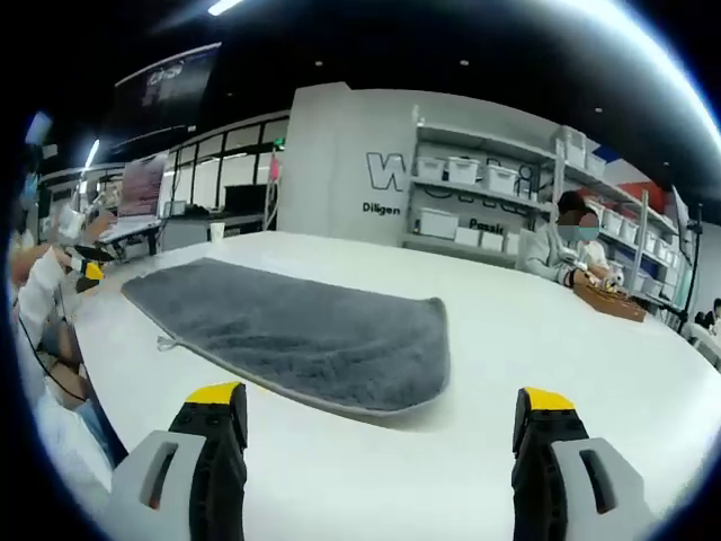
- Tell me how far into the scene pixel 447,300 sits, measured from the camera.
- about 22.1 in
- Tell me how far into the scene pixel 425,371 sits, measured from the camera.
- about 11.0 in
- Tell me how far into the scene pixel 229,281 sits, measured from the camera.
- about 18.8 in
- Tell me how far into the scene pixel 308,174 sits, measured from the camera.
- about 107.0 in
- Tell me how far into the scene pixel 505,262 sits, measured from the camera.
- about 98.8 in
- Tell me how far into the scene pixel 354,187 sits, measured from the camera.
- about 109.3 in
